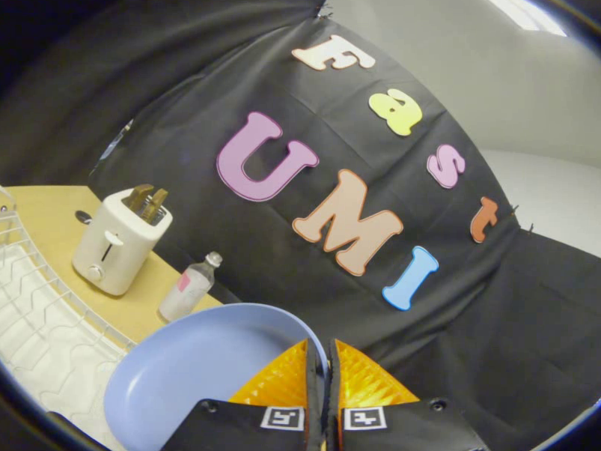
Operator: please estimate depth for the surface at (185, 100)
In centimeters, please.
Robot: 74.2
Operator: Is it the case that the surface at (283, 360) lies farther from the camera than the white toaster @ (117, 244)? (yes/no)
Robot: no
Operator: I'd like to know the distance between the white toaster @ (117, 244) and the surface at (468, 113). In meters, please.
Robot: 2.543
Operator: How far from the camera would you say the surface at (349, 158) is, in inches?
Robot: 34.0
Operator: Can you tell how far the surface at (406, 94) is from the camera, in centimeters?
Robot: 92.8
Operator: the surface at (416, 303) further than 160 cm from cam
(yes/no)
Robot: no
